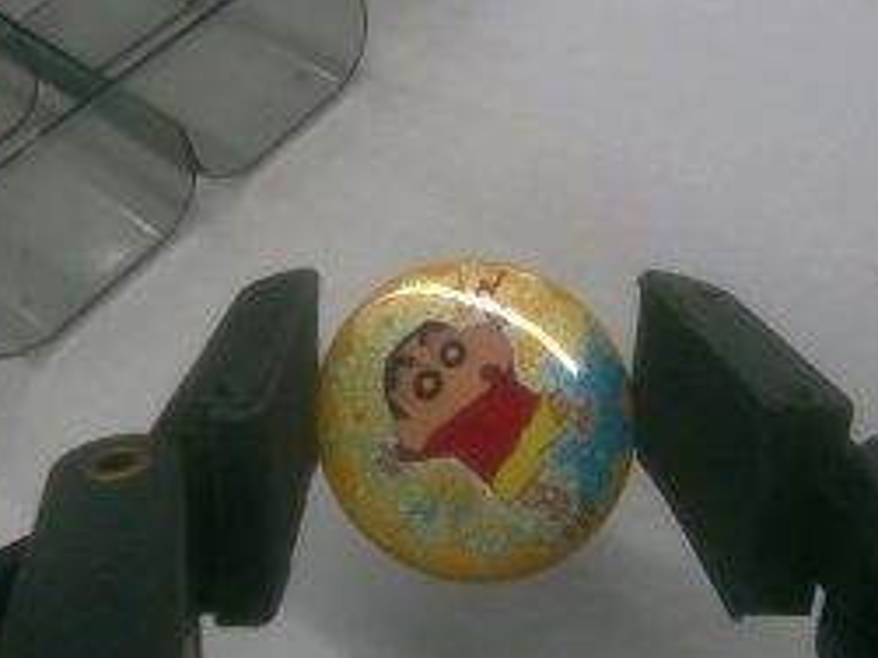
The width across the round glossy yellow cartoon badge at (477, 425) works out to 1.4 inches.
